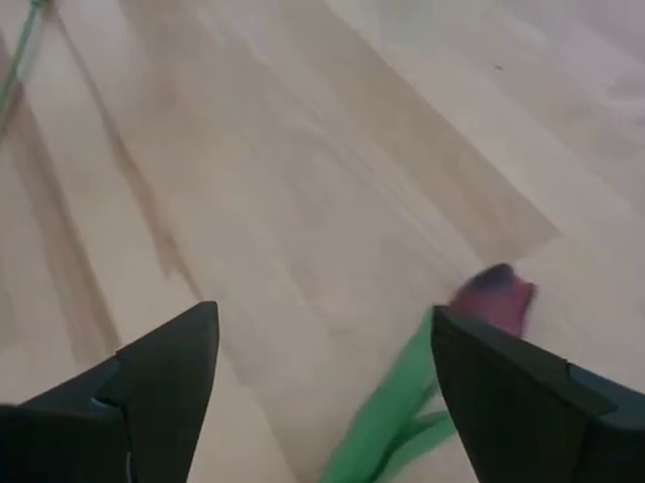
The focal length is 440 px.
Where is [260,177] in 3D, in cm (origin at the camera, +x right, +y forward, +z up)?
(-3.9, 26.5, 3.9)

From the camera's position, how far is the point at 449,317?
0.325 feet

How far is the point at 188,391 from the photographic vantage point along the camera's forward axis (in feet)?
0.260

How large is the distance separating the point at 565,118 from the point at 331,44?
16.5 centimetres

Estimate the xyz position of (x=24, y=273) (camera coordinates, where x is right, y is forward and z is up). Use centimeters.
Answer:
(-17.0, 23.2, -1.8)

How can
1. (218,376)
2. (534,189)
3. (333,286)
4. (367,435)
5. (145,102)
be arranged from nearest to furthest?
(367,435)
(218,376)
(333,286)
(534,189)
(145,102)

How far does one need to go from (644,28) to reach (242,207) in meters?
0.315

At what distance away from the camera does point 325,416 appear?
203 millimetres

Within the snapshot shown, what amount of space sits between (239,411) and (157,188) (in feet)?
0.465

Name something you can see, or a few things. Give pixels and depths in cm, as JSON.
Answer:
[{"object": "bud", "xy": [493, 294], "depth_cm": 19.9}]

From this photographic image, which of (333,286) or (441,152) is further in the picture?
(441,152)

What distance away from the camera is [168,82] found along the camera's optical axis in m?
0.302

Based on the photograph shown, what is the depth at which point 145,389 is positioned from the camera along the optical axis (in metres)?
0.061

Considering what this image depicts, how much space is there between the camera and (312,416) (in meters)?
0.203

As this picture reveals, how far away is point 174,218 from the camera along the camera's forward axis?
251mm

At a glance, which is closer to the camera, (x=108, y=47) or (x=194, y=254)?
(x=194, y=254)

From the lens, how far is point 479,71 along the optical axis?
30.9cm

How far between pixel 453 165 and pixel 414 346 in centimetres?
12.7
